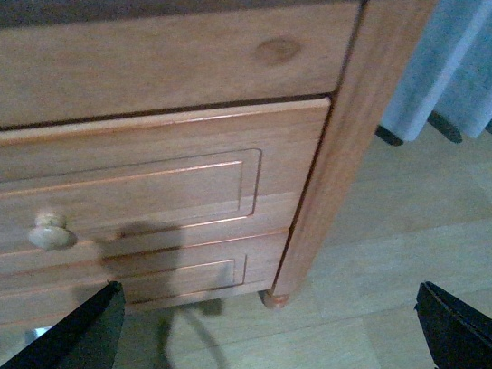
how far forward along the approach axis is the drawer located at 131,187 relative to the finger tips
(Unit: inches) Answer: 5.6
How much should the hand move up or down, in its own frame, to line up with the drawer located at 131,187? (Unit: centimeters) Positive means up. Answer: -3.5
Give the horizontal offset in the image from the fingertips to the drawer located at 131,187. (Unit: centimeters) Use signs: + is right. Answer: -8.0
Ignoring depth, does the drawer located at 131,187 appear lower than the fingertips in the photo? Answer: no
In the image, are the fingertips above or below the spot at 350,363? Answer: above
